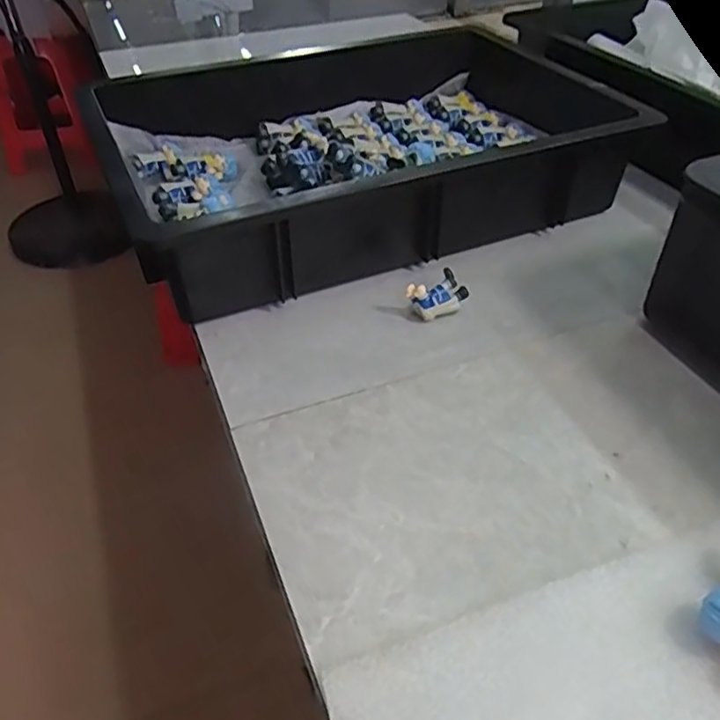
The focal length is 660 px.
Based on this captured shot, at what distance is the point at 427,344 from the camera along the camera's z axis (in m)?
0.486

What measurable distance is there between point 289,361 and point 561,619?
0.247 m

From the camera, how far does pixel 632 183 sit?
26.01 inches

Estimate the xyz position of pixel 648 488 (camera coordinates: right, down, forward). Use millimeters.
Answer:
(168, 75, 386)

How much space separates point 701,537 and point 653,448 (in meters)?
0.069

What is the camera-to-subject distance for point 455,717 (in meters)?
0.285

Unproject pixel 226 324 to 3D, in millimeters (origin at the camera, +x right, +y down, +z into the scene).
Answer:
(-102, -27, 506)

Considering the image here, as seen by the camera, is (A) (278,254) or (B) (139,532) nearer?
(A) (278,254)

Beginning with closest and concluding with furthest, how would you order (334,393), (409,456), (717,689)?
(717,689) → (409,456) → (334,393)

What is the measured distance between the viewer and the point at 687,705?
292 mm

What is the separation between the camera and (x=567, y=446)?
410 mm

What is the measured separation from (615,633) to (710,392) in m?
0.200

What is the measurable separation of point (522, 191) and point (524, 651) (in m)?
0.373

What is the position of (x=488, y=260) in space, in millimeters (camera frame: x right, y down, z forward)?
(111, -85, 570)

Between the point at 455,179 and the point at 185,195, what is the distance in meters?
0.252

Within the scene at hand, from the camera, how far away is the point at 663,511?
37.2 cm

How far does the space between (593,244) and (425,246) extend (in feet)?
0.542

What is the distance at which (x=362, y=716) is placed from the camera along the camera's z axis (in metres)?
0.285

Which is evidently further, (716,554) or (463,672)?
(716,554)

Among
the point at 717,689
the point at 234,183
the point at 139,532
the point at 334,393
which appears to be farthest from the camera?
the point at 139,532

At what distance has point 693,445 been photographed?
0.410 meters

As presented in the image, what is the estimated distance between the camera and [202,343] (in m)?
0.490

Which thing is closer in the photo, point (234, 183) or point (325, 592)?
point (325, 592)
